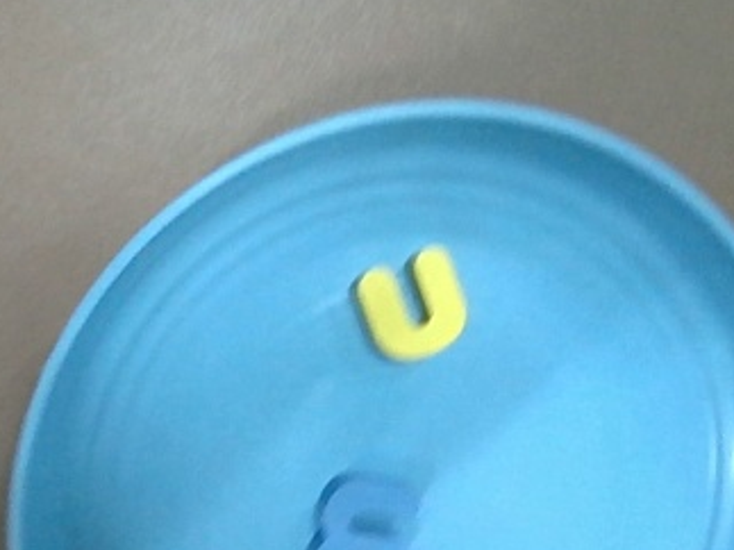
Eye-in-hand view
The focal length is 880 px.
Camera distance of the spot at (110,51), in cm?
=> approximately 20.1 cm
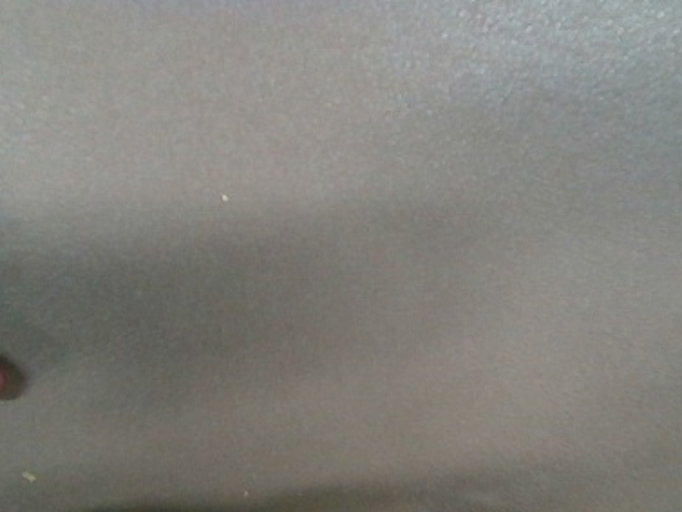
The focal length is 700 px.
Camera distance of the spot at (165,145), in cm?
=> approximately 13.2 cm
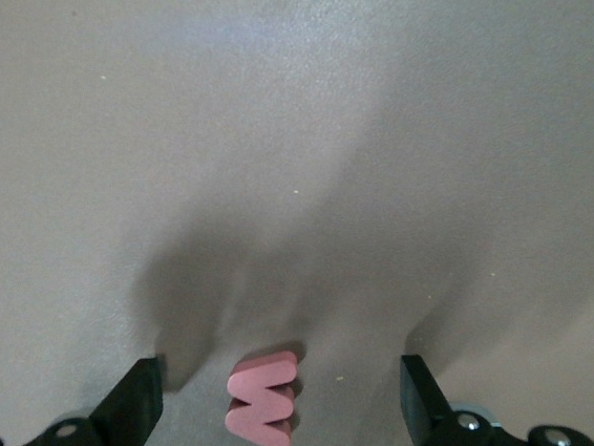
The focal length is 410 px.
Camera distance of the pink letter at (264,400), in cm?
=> approximately 14.4 cm
